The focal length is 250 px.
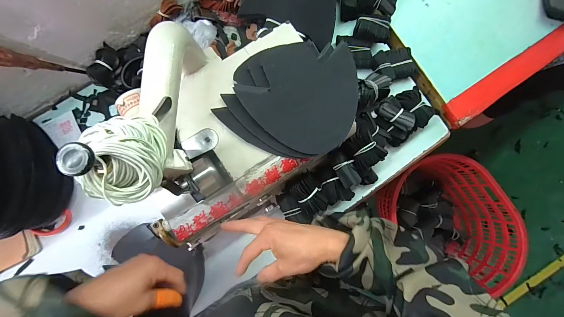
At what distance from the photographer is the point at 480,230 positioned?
120.7 centimetres

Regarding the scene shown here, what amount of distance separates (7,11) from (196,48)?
25.6cm

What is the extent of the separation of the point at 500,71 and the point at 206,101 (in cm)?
64.1

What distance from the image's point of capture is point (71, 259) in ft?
1.68

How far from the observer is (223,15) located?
1.723 ft

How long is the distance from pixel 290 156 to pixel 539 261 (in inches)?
75.31

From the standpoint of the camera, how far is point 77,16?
41.2 centimetres

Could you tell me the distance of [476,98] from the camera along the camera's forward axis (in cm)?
55.7

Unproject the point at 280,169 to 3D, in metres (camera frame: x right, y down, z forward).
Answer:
(-0.002, 0.018, 0.403)

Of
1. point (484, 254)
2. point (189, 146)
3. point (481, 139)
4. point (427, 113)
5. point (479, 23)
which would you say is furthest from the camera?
point (481, 139)

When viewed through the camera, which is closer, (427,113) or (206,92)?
(206,92)

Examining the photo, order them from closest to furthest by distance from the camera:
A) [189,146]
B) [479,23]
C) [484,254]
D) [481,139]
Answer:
[189,146], [479,23], [484,254], [481,139]

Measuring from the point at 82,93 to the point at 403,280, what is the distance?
0.67m

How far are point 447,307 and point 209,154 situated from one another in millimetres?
365

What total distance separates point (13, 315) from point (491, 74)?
2.820 ft

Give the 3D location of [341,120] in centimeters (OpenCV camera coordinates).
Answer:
(9.2, -5.9, 39.3)

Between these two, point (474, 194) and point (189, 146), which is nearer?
point (189, 146)

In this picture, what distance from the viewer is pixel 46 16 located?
38.3cm

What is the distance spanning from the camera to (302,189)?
46.6cm

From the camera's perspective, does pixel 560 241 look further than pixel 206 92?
Yes

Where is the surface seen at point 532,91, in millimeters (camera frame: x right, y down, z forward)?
(865, -231, 869)

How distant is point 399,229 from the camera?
0.36m

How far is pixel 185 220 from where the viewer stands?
0.39 metres
